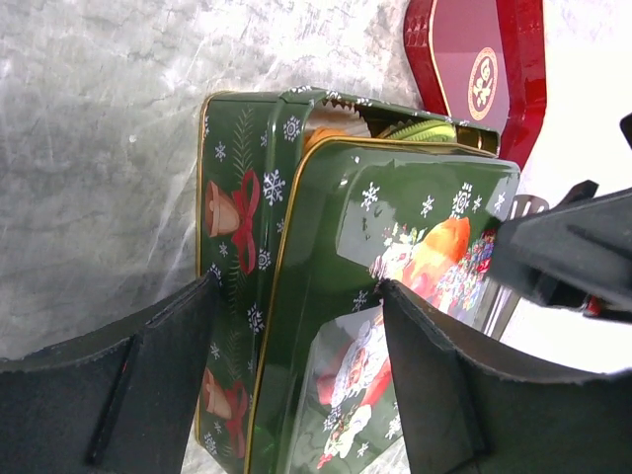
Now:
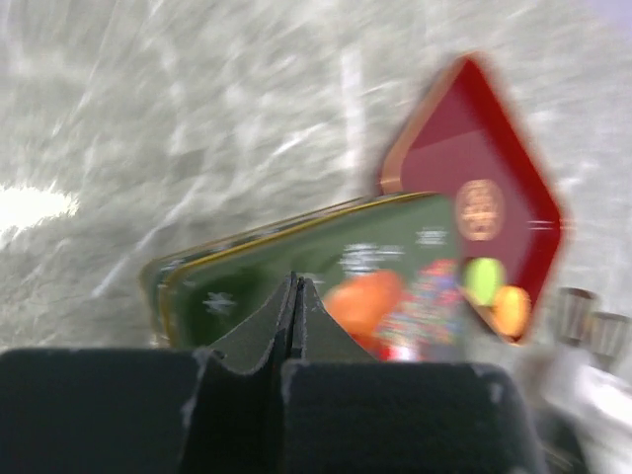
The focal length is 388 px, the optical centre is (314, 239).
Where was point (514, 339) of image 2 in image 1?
hidden
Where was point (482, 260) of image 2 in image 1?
hidden
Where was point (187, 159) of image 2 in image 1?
out of view
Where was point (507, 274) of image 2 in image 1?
hidden
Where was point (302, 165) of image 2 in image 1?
out of view
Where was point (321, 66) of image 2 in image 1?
out of view
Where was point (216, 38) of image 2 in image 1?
out of view
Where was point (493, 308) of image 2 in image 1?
hidden
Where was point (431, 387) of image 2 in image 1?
on the gripper
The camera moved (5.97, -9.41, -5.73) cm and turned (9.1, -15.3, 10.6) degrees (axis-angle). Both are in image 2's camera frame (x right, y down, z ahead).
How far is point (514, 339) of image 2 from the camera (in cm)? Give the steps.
Match in image 1: hidden, so can't triangulate
Depth ≈ 37.0 cm
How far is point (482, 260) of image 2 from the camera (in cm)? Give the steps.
Match in image 1: hidden, so can't triangulate
Depth ≈ 34.3 cm
